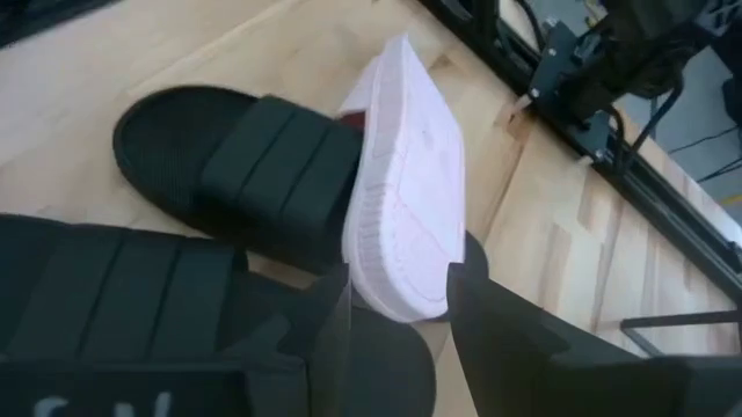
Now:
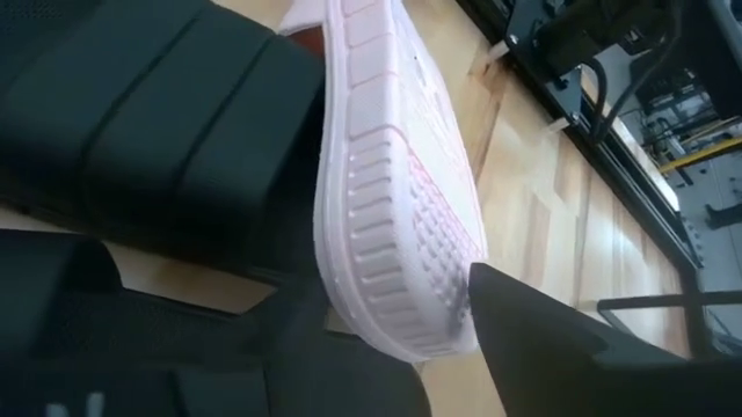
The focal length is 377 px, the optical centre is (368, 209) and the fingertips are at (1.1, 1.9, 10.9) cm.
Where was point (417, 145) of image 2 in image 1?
[407, 196]
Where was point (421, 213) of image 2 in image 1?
[403, 241]
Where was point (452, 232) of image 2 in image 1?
[431, 250]
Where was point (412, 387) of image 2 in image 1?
[416, 344]
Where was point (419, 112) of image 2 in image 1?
[417, 172]
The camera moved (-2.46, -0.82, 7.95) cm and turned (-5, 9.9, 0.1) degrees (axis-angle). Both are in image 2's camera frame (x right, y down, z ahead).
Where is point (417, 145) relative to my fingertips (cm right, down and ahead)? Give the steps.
Match in image 1: (407, 196)
Lens distortion: small
Corrected for the turn = (407, 196) rotated by (5, -9.9, -0.1) degrees = (342, 163)
Shift in x = 342 − 417 = -75 px
Pixels from centre = 342 − 368 = -26 px
Depth = (focal length × move right − pixels from centre × move ahead) ÷ shift = (377 × (-2.46) − (-26) × 7.95) ÷ (-75) = (-927.42 − (-206.7)) ÷ (-75) = -720.72 ÷ (-75) = 9.6 cm
Right of the camera = (x − centre x) × depth ÷ focal length = (417 − 368) × 9.6 ÷ 377 = 1.2 cm
Down from the camera = (y − centre y) × depth ÷ focal length = (145 − 209) × 9.6 ÷ 377 = -1.6 cm
Offset = (right, down, depth) − fingertips = (1.2, -1.6, 9.6) − (1.1, 1.9, 10.9) = (0.1, -3.5, -1.3) cm
Would the fingertips close on that exact spot? no
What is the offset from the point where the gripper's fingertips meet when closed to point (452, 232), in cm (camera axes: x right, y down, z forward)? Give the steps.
Match in image 1: (431, 250)
Lens distortion: small
Corrected for the turn = (431, 250) rotated by (5, -9.9, -0.1) degrees = (365, 216)
Shift in x = 365 − 452 = -87 px
Pixels from centre = 365 − 368 = -3 px
Depth = (focal length × move right − pixels from centre × move ahead) ÷ shift = (377 × (-2.46) − (-3) × 7.95) ÷ (-87) = (-927.42 − (-23.85)) ÷ (-87) = -903.57 ÷ (-87) = 10.4 cm
Right of the camera = (x − centre x) × depth ÷ focal length = (452 − 368) × 10.4 ÷ 377 = 2.3 cm
Down from the camera = (y − centre y) × depth ÷ focal length = (232 − 209) × 10.4 ÷ 377 = 0.6 cm
Offset = (right, down, depth) − fingertips = (2.3, 0.6, 10.4) − (1.1, 1.9, 10.9) = (1.2, -1.3, -0.5) cm
Would the fingertips close on that exact spot? maybe
